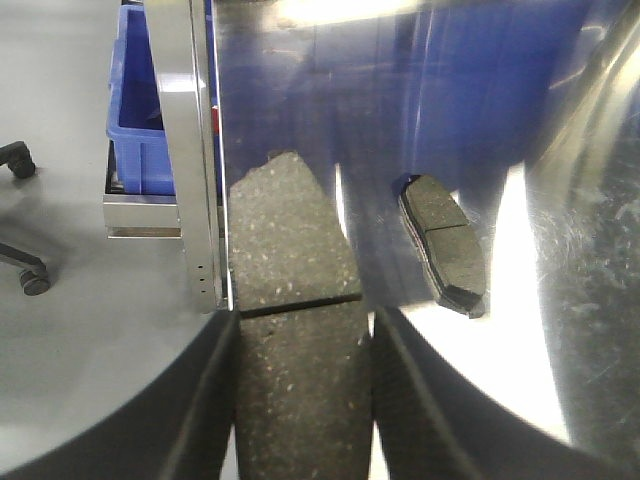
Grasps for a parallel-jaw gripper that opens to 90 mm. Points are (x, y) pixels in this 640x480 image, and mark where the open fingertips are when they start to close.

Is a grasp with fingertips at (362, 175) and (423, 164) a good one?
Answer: No

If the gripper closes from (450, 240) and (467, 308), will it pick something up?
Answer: No

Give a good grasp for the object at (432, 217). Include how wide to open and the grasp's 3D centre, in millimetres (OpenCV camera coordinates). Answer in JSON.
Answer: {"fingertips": [[403, 240], [480, 230]], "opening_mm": 58, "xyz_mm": [93, 13, 343]}

